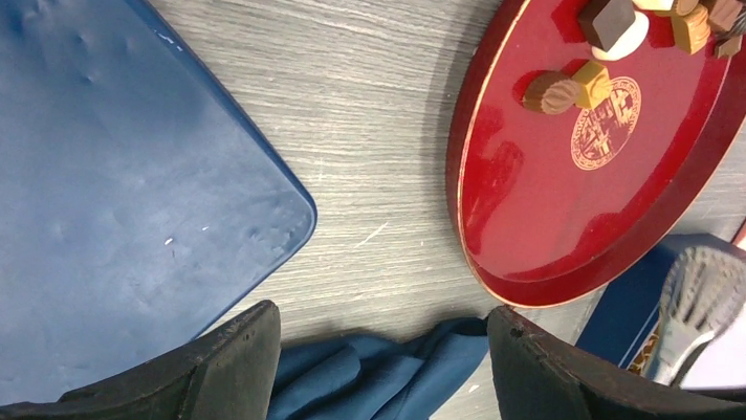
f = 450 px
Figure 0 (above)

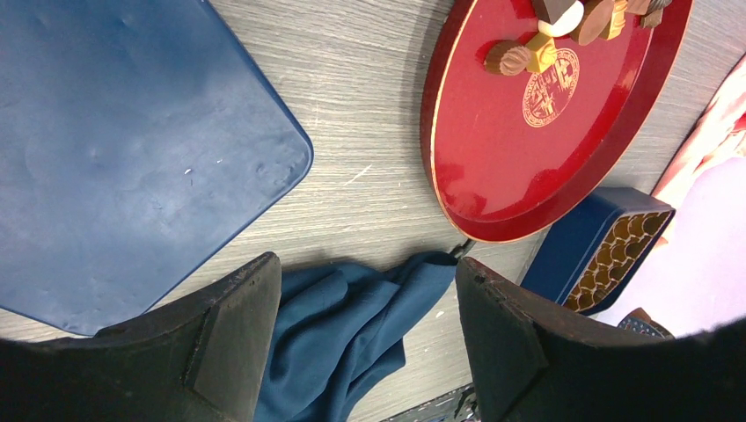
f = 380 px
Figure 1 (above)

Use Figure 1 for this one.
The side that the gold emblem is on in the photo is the right.
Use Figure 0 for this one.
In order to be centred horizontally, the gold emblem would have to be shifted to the left.
